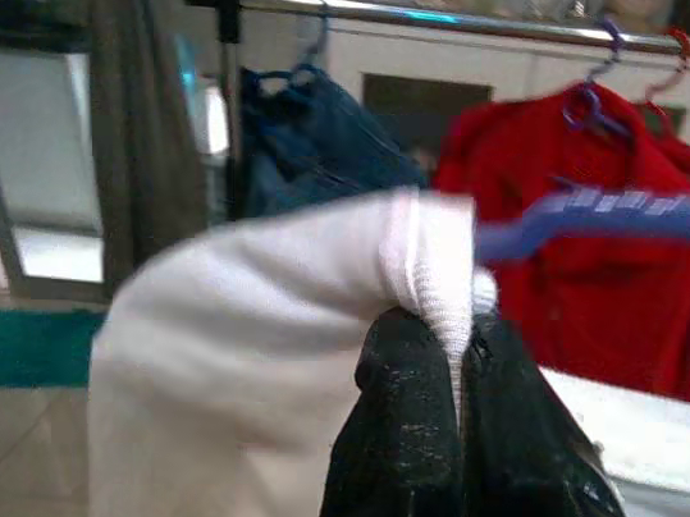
### Would a 0.3m slot accommodate the jeans widthwise? Return a boolean.
True

### What distance separates the jeans from the camera (m)? Reply in plain English.
Looks like 0.487m.

